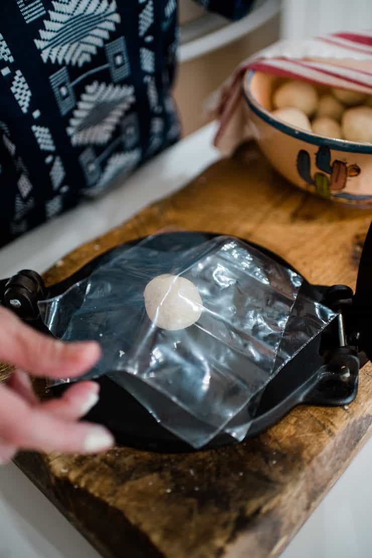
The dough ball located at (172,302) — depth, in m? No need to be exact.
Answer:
0.51 metres
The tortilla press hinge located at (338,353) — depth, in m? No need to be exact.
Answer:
0.50 metres
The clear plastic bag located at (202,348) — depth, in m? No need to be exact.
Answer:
0.50 metres
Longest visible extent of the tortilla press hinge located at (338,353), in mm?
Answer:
85 millimetres
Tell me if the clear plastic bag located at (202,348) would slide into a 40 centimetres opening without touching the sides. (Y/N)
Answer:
Y
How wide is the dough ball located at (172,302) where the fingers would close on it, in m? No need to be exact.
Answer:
0.05 metres
